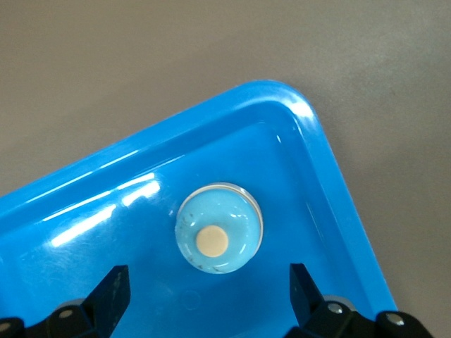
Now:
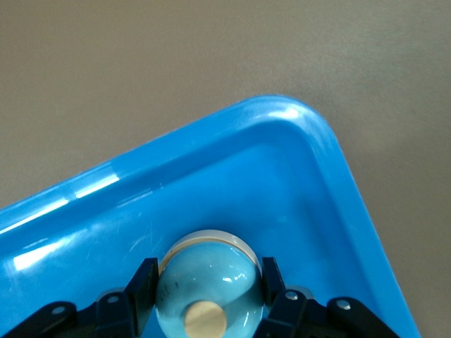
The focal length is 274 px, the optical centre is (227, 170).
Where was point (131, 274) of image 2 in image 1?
[154, 226]
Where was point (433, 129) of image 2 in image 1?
[409, 111]
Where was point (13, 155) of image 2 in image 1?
[64, 130]
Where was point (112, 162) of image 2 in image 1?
[138, 134]
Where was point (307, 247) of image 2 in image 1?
[296, 208]
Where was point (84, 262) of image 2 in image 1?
[117, 215]
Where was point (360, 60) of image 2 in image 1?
[346, 50]
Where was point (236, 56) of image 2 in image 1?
[240, 49]
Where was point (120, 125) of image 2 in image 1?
[145, 107]
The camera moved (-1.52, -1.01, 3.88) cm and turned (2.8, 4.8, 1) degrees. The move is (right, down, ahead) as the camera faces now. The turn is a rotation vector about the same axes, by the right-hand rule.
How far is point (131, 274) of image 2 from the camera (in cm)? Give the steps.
Match in image 1: (154, 226)
Lens distortion: small
With the camera's turn undone = (154, 226) rotated by (-2.8, -4.8, -1) degrees = (129, 243)
Disparity in y = 243 − 274 = -31 px
Pixels from centre = 243 − 170 = 73 px
Depth = (focal length × move down − pixels from centre × move ahead) / disparity = (274 × (-1.01) − 73 × 3.88) / (-31) = (-276.74 − 283.24) / (-31) = -559.98 / (-31) = 18.1 cm
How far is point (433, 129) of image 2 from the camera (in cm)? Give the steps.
Match in image 1: (409, 111)
Lens distortion: small
With the camera's turn undone = (409, 111) rotated by (-2.8, -4.8, -1) degrees = (375, 125)
Disparity in x = 375 − 433 = -58 px
Pixels from centre = 375 − 227 = 148 px
Depth = (focal length × move right − pixels from centre × move ahead) / disparity = (274 × (-1.52) − 148 × 3.88) / (-58) = (-416.48 − 574.24) / (-58) = -990.72 / (-58) = 17.1 cm
